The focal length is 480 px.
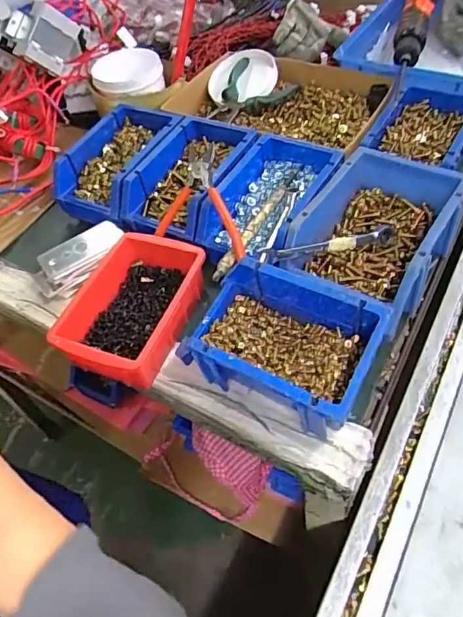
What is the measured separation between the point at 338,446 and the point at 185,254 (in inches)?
9.07

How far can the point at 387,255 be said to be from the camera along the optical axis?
1.568 feet

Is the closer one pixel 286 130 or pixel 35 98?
pixel 286 130

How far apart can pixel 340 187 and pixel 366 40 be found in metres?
0.331

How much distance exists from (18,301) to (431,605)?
0.466 meters

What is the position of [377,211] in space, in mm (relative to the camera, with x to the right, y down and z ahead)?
(157, -105, 507)

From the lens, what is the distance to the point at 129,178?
0.525m

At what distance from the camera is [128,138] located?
60.8 cm

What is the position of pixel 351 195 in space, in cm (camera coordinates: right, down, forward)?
(12.9, -12.1, 50.5)

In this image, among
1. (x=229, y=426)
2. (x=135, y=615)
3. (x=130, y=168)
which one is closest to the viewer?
(x=135, y=615)

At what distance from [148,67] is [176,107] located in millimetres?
64

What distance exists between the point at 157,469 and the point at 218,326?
17.11 inches

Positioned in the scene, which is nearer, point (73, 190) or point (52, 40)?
point (73, 190)

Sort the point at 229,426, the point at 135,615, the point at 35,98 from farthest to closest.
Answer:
the point at 35,98, the point at 229,426, the point at 135,615

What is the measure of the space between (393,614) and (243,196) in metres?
0.399

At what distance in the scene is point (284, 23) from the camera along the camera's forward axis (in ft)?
2.247

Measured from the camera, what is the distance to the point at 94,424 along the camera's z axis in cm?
83.7

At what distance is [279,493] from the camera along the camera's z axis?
708 millimetres

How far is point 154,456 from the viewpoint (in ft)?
2.610

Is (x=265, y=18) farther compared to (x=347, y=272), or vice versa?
(x=265, y=18)

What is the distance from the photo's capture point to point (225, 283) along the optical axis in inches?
18.12

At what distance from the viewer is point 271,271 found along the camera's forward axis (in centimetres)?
41.6

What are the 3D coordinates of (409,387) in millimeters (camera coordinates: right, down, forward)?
(164, 72, 448)
